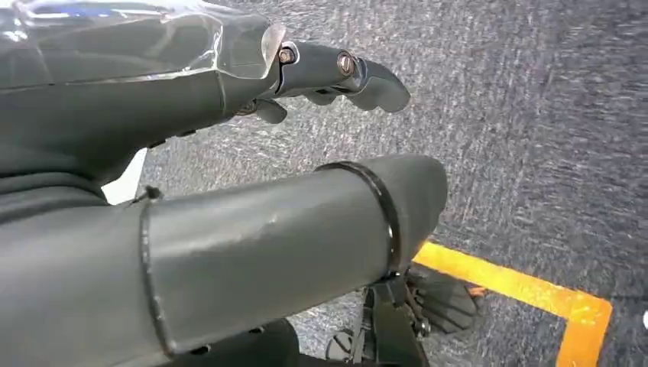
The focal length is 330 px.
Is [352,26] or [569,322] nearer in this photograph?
[569,322]

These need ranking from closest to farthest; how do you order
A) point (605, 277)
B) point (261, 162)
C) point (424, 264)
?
1. point (605, 277)
2. point (424, 264)
3. point (261, 162)

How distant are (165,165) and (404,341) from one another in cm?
94.1

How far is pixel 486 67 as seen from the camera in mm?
580

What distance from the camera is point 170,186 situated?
101.3cm

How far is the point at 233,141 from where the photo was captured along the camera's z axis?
884 millimetres

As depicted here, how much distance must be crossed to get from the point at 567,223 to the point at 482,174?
0.462 feet

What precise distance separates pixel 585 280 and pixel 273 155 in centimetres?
63.7

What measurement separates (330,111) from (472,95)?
29.1 cm

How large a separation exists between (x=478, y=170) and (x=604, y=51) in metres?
0.248

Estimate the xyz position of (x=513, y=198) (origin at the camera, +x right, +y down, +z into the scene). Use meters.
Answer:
(0.310, 0.021, 0.537)

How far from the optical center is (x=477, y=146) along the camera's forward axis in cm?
57.4

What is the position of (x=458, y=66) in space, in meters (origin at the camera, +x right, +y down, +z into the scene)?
(0.248, -0.219, 0.607)

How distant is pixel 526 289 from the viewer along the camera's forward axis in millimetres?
513

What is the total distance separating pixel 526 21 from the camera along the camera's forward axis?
556 millimetres

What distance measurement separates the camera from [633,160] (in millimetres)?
466

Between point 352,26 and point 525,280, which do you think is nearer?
point 525,280

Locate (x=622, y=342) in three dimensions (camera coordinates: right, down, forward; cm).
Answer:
(41.3, 21.6, 45.4)

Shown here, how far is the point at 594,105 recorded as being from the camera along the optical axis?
19.51 inches

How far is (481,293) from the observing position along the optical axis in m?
0.543

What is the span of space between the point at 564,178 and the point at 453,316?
28.0 centimetres

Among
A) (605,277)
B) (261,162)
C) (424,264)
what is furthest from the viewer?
(261,162)

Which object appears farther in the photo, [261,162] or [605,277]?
[261,162]
